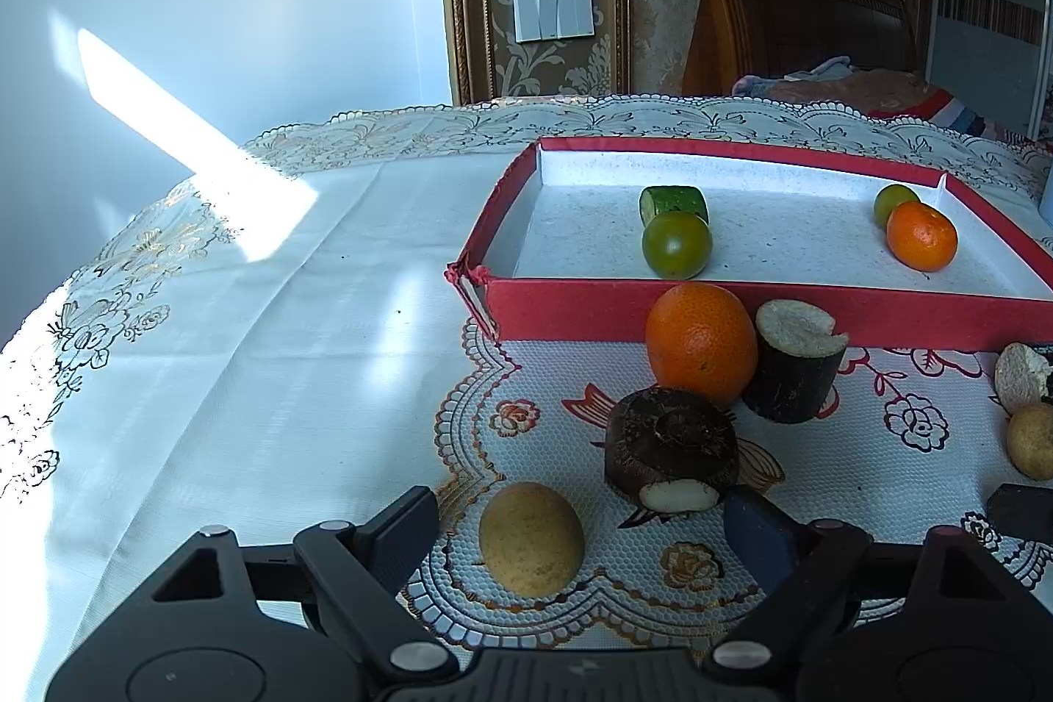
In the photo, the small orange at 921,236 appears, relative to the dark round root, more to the right.
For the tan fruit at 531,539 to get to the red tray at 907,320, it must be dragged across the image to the right.
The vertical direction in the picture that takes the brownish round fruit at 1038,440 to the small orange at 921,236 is up.
